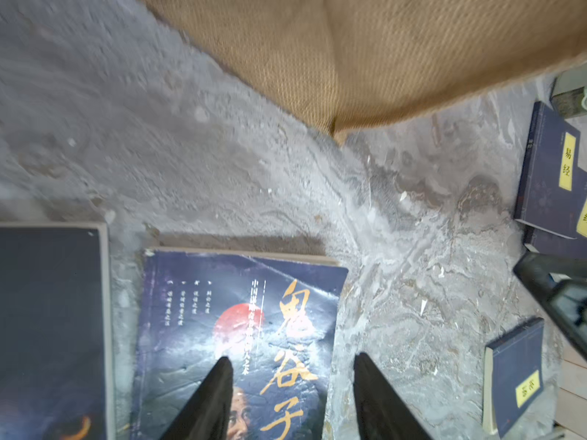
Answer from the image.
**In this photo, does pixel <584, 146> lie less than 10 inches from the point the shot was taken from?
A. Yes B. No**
B

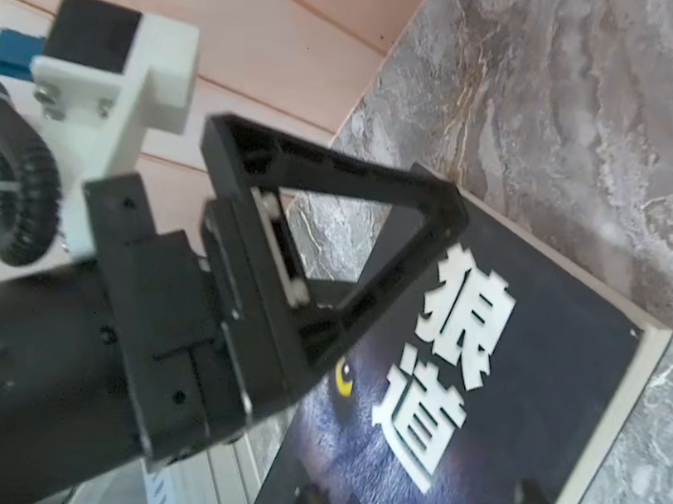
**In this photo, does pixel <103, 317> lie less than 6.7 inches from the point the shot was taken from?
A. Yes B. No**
A

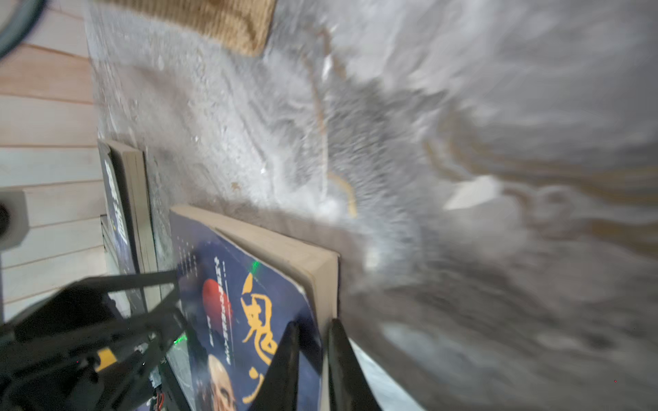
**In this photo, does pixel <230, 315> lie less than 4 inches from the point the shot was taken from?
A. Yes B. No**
B

